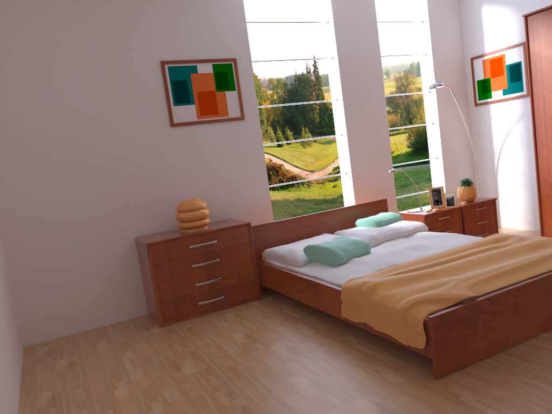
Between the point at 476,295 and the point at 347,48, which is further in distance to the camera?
the point at 347,48

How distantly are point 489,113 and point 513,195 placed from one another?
90 cm

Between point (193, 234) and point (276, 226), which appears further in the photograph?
point (276, 226)

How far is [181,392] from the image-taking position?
2.39 m

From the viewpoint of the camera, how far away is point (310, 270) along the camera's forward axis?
127 inches

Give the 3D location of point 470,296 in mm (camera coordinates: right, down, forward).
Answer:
(926, 424, 2272)

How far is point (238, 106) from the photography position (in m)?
4.06

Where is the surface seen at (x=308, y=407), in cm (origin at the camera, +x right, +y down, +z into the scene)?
(14, 88, 209)

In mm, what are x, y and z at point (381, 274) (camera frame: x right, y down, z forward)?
(625, 396, 2819)

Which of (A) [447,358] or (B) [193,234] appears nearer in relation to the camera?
(A) [447,358]

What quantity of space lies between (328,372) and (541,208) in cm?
289

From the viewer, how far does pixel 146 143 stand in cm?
374

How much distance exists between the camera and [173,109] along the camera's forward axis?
3816 millimetres

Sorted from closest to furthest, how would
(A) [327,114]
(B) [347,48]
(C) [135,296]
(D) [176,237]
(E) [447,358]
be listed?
(E) [447,358] → (D) [176,237] → (C) [135,296] → (B) [347,48] → (A) [327,114]

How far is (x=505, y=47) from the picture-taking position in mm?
4737

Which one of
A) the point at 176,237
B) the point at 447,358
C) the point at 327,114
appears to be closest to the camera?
the point at 447,358

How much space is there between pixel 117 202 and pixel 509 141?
387cm

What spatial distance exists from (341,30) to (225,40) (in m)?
1.19

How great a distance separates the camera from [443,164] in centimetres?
514

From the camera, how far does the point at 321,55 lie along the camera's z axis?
21.8 feet

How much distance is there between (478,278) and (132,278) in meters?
2.51

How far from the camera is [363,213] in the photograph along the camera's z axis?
4380 mm

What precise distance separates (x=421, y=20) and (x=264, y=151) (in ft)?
8.29
